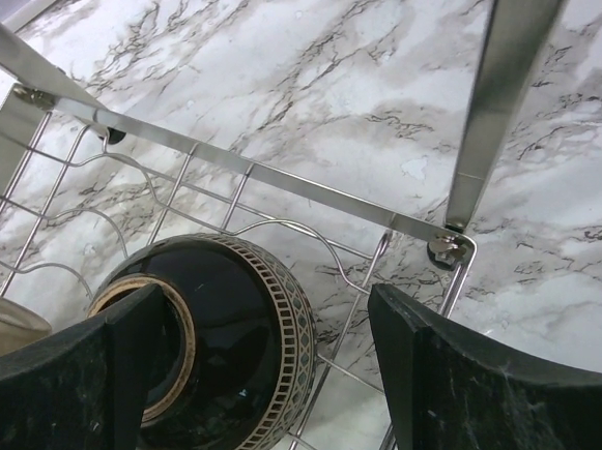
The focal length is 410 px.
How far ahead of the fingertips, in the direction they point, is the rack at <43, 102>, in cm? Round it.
~16 centimetres
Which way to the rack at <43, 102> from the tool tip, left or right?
Left
